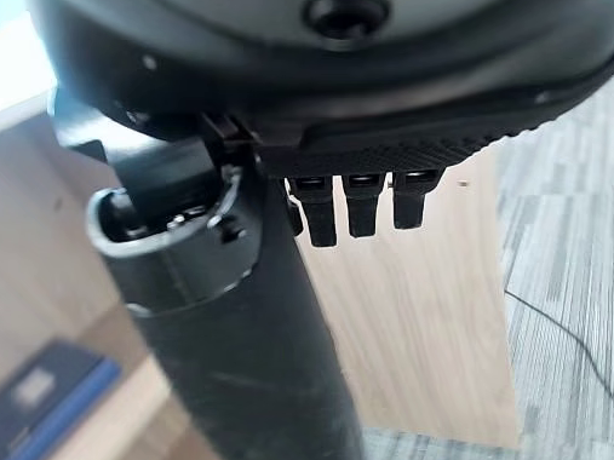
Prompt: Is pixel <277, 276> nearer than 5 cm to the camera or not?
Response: No.

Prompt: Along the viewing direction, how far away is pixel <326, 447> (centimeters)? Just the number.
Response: 9.0

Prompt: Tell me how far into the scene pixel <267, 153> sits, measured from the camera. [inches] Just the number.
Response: 2.6

